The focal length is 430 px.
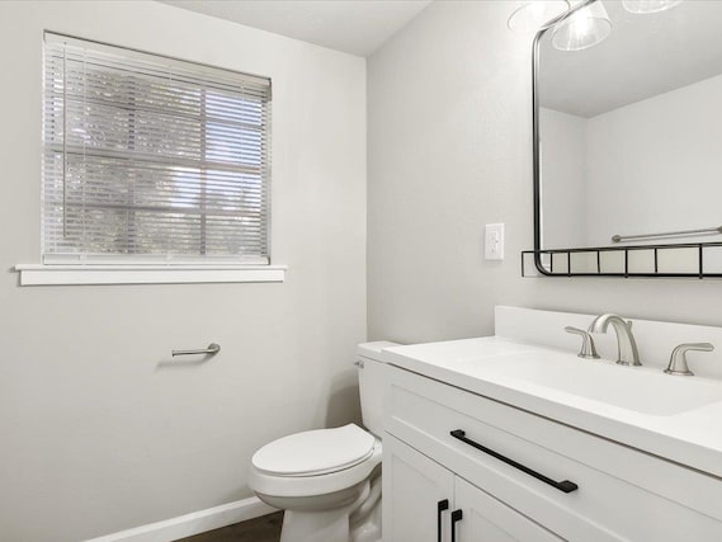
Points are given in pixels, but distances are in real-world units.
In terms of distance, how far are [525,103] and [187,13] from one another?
1.50 metres

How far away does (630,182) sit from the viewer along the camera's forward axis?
114cm

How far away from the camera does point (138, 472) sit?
5.89 feet

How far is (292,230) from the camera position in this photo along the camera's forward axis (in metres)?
2.13

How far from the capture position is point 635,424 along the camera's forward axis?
2.05 ft

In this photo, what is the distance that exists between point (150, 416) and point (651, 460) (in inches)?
71.3

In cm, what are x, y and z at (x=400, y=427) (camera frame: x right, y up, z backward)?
(11, -43, -118)

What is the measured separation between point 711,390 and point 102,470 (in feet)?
6.63

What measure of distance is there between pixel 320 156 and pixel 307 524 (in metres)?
1.64

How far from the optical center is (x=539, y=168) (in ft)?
4.50

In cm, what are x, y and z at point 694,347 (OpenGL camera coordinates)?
(72, -16, -92)

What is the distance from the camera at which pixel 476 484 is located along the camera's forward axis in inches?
35.8

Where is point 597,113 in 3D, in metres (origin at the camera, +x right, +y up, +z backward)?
(0.68, 0.45, -1.24)

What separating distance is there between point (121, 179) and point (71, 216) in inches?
9.3

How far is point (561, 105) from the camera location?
1.32 metres

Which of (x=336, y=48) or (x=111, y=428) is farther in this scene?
(x=336, y=48)

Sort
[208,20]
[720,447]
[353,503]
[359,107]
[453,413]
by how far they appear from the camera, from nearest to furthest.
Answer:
[720,447]
[453,413]
[353,503]
[208,20]
[359,107]

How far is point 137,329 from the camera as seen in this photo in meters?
1.81

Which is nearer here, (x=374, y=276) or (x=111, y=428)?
(x=111, y=428)

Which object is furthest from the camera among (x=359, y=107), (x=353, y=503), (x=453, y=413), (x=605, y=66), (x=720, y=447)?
(x=359, y=107)

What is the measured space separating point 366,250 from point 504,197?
3.16 feet

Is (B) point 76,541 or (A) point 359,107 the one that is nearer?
(B) point 76,541

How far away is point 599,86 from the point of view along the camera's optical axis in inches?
48.7
